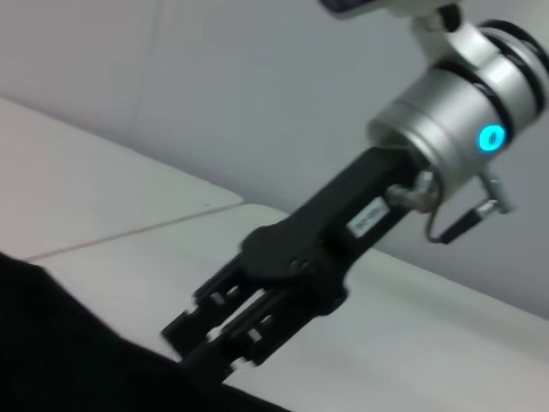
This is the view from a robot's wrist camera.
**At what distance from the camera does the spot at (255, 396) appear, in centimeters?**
Approximately 41.7 cm.

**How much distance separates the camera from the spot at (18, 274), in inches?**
It's roughly 19.6 in from the lens.

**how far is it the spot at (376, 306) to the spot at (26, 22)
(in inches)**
About 26.1 in.

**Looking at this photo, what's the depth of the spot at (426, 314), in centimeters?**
67.5 cm.

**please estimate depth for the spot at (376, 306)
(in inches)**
I'd say 25.8 in.

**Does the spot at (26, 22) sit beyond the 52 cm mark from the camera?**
yes

